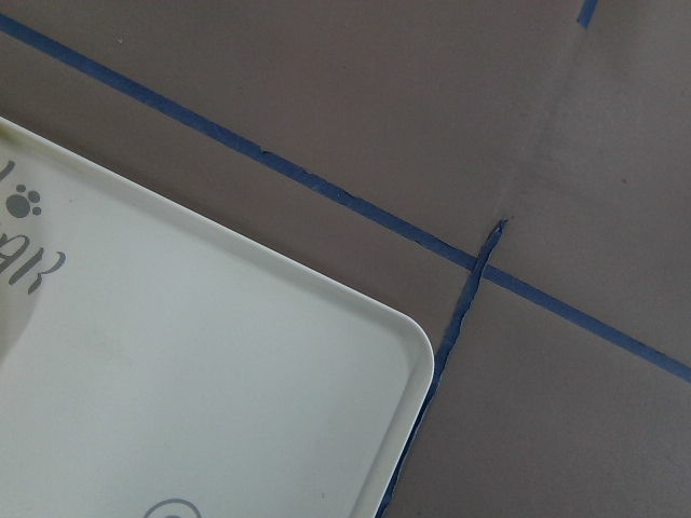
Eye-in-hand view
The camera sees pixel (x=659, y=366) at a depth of 36.6 centimeters.
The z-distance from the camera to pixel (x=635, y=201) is 37.4 centimeters.
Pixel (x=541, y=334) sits 35.1 centimeters from the camera.
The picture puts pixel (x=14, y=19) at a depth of 30.5 centimeters.
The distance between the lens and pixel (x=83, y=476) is 28.8 centimeters.
